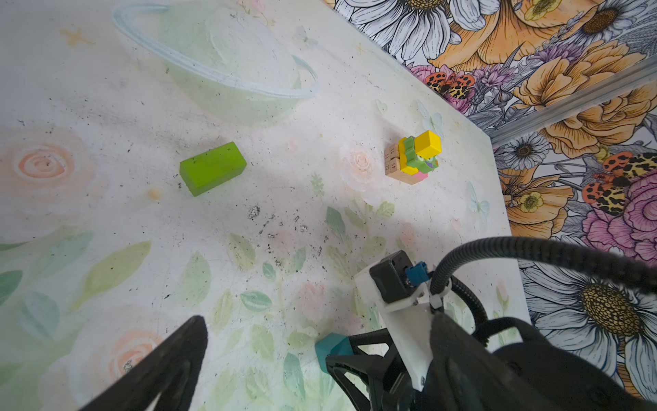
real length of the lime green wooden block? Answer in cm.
roughly 6.4 cm
